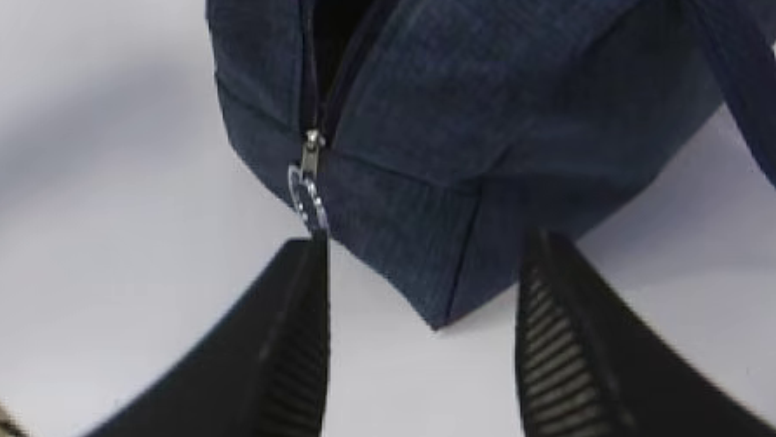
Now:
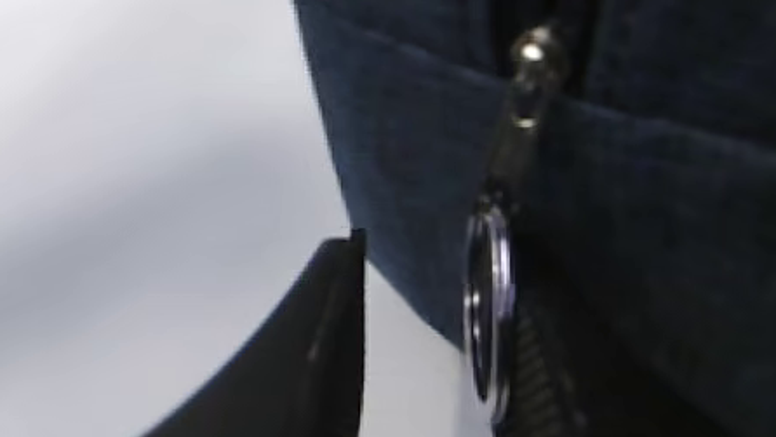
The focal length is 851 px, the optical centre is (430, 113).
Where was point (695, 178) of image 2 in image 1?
[364, 178]
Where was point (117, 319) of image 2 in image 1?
[97, 171]
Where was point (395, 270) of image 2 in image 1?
[253, 169]
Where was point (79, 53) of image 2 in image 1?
out of view
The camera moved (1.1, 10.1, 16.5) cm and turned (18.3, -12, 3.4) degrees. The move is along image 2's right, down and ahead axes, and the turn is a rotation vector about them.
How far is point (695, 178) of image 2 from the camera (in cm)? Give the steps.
Same point in image 1: (364, 178)
Lens distortion: small
With the camera's turn undone = (364, 178) rotated by (-18.3, 12, -3.4) degrees = (559, 469)
Parallax in y = 469 - 178 = 291 px
Pixels from centre = 469 - 113 = 356 px
Depth = (focal length * move down - pixels from centre * move ahead) / parallax = (851 * 10.1 - 356 * 16.5) / 291 = (8595.1 - 5874) / 291 = 2721.1 / 291 = 9.4 cm
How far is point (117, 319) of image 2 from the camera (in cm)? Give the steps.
Same point in image 1: (97, 171)
Lens distortion: small
With the camera's turn undone = (97, 171) rotated by (-18.3, 12, -3.4) degrees = (286, 464)
Parallax in x = 286 - 117 = 169 px
Pixels from centre = 286 - 430 = -144 px
Depth = (focal length * move right - pixels from centre * move ahead) / parallax = (851 * 1.1 - (-144) * 16.5) / 169 = (936.1 - (-2376)) / 169 = 3312.1 / 169 = 19.6 cm
